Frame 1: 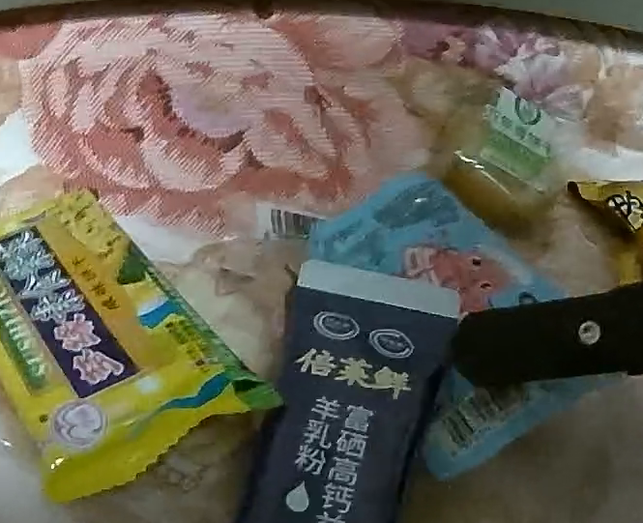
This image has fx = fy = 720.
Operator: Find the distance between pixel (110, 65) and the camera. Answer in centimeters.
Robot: 25.0
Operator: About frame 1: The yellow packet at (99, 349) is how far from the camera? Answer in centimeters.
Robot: 16.1
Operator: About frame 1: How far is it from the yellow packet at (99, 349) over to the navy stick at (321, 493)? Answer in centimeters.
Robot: 6.3
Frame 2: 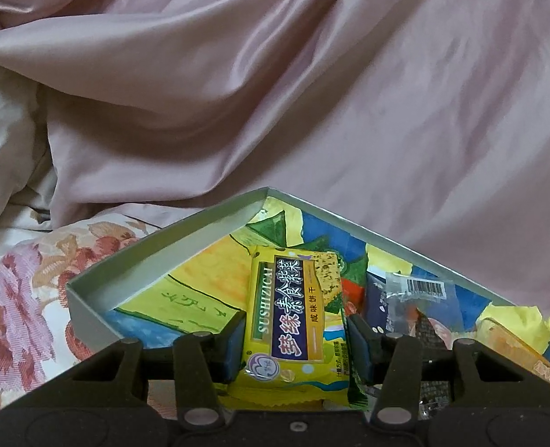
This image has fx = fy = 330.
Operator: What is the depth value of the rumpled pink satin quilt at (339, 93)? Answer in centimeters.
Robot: 38.1
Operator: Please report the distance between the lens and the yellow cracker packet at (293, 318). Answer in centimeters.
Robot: 13.9
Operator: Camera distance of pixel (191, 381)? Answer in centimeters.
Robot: 7.1
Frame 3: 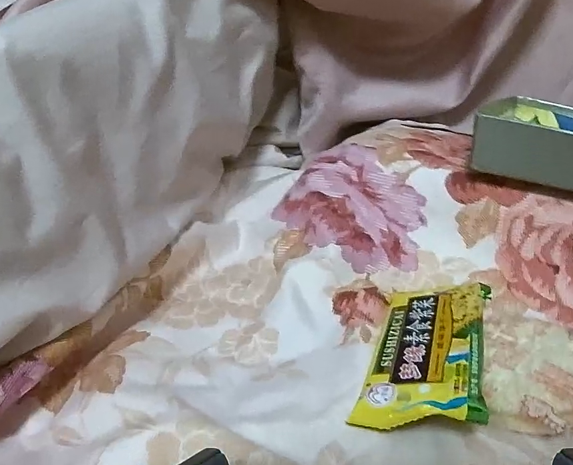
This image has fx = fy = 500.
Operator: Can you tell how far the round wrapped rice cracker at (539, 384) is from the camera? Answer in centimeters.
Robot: 18.6
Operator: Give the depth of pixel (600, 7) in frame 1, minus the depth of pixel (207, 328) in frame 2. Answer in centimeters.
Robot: 9.4
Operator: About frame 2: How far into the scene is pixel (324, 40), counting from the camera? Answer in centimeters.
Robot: 26.7
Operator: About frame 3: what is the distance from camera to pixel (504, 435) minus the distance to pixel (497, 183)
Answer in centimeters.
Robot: -11.6
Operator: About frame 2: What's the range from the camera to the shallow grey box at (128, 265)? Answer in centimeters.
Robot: 18.0
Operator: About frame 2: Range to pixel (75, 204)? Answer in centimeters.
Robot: 26.7
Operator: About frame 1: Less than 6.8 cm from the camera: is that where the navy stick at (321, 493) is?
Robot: no
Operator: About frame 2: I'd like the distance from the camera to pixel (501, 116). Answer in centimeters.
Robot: 29.9
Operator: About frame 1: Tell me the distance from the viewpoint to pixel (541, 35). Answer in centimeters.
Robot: 29.3
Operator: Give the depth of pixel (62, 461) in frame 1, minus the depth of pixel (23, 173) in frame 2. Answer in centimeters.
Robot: -10.7
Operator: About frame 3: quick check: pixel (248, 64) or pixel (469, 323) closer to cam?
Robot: pixel (469, 323)
